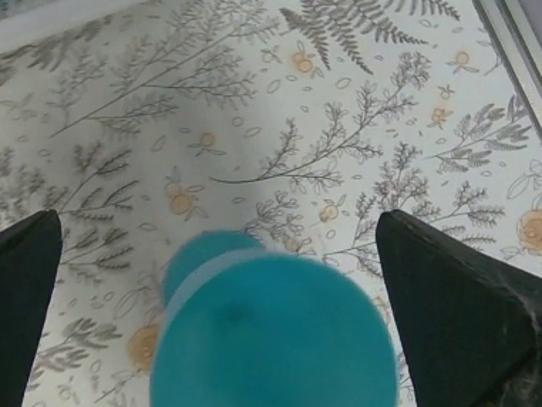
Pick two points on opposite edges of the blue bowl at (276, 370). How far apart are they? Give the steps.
Real size ≈ 7.7 cm
Edge pixels: (155, 360), (394, 360)
Apparent size = 394 − 155 = 239 px
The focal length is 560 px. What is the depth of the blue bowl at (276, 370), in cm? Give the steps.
Distance = focal length × real size ÷ apparent size = 560 × 7.7 ÷ 239 = 18.0 cm
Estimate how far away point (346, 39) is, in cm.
35.8
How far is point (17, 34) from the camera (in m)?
0.235
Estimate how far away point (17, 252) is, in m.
0.119
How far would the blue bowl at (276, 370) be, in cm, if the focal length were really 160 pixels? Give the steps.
Distance = focal length × real size ÷ apparent size = 160 × 7.7 ÷ 239 = 5.2 cm
